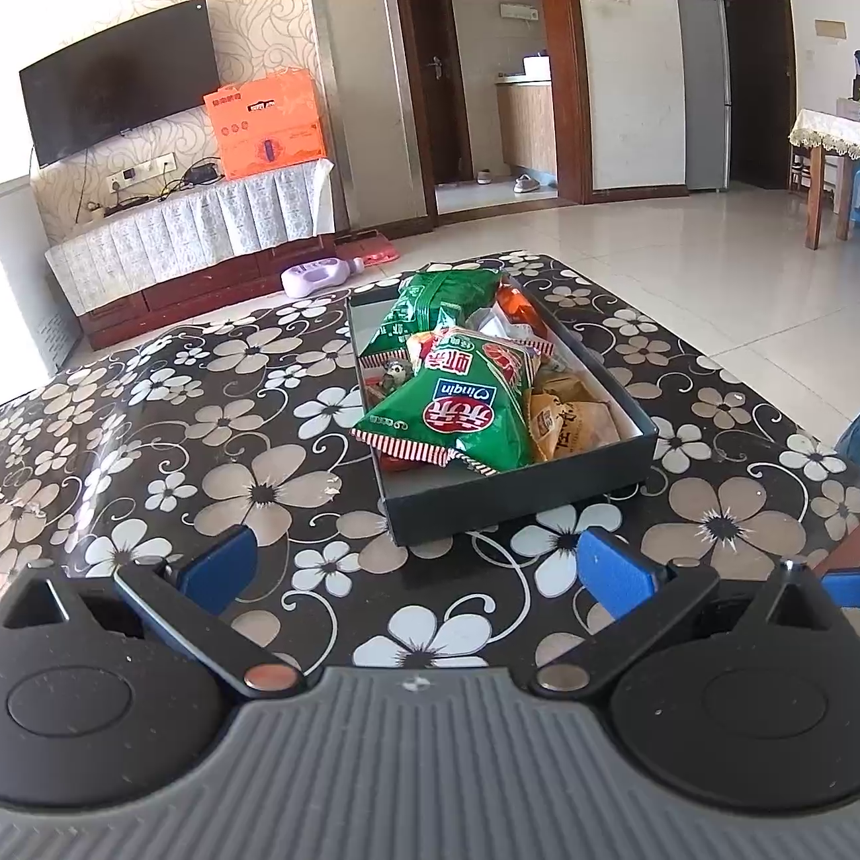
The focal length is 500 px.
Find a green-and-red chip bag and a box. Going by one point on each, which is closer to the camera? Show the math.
Green-and-red chip bag: pixel (461, 404), depth ≈ 28.9 cm
Box: pixel (266, 124), depth ≈ 154.0 cm
Depths: 28.9 < 154.0
Closer: green-and-red chip bag
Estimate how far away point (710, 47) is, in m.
2.129
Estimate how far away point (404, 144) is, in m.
2.094
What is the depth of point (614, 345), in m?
0.439
